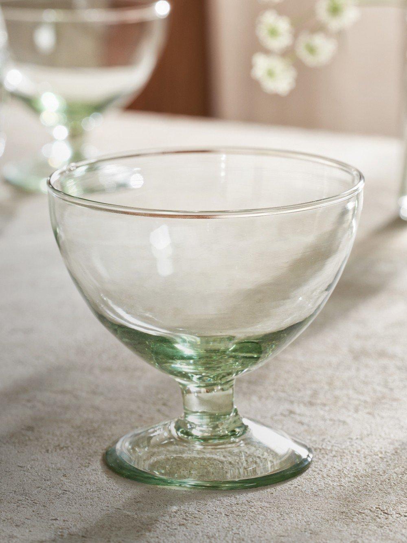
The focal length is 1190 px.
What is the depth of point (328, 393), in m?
0.474
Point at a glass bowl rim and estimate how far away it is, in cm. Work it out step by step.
Location: (209, 214)
Endpoints: (47, 185), (364, 181)
Apparent size = √((364 − 47)² + (185 − 181)²) = 317 px
Real size ≈ 10.2 cm
Depth = focal length × real size / apparent size = 1190 × 10.2 / 317 = 38.3 cm
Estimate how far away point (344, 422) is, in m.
0.449
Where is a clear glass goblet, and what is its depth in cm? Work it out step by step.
Location: (205, 287)
Endpoints: (205, 151), (208, 484)
Apparent size = √((208 − 205)² + (484 − 151)²) = 333 px
Real size ≈ 11.0 cm
Depth = focal length × real size / apparent size = 1190 × 11.0 / 333 = 39.3 cm
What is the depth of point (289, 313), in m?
0.387
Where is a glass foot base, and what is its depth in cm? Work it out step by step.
Location: (209, 459)
Endpoints: (106, 458), (311, 458)
Apparent size = 311 − 106 = 205 px
Real size ≈ 7.1 cm
Depth = focal length × real size / apparent size = 1190 × 7.1 / 205 = 41.2 cm
